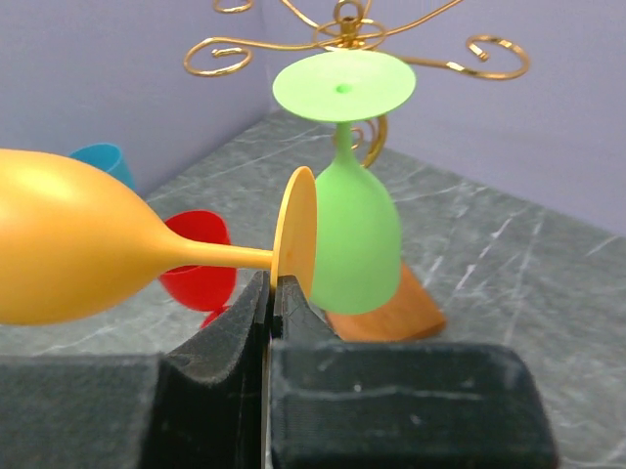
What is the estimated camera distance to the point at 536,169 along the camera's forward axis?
60.9 centimetres

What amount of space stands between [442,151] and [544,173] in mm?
153

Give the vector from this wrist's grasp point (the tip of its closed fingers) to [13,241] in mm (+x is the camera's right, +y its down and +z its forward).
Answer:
(-97, -15, 1)

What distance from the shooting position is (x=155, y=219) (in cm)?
17.6

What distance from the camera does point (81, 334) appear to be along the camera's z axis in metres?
0.533

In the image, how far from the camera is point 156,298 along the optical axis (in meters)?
0.564

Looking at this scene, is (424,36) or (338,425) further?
(424,36)

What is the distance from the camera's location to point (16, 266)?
15.0 centimetres

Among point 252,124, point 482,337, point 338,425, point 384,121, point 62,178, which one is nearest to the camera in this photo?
point 338,425

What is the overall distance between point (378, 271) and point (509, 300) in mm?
299

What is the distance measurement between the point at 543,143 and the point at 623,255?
17.5 cm

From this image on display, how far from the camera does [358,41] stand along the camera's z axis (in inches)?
12.69

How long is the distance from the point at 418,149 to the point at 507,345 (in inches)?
14.19

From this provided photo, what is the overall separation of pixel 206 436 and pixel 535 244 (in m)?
0.613

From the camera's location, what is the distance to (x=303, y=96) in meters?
0.222

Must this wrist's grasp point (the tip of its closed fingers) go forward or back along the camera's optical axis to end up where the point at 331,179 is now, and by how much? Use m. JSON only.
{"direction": "forward", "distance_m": 0.120}

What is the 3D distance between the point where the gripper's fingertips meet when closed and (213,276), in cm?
26.0

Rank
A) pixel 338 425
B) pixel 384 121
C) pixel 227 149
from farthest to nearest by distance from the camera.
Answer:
pixel 227 149
pixel 384 121
pixel 338 425

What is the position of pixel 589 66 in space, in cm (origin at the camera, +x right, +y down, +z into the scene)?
(31.5, -19.1, 49.3)

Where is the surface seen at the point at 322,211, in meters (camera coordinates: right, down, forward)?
(0.006, -0.015, 0.273)

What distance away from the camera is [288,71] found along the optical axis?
238mm

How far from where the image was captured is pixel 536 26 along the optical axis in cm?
50.4

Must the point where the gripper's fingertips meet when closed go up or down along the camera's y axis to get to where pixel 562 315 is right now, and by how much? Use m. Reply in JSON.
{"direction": "down", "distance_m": 0.076}

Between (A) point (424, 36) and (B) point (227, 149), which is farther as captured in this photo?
(B) point (227, 149)

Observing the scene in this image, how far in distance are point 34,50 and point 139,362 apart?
64.8cm

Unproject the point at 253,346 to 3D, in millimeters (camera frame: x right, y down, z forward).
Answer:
(-12, 22, 83)

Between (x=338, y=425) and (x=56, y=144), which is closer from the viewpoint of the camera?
(x=338, y=425)
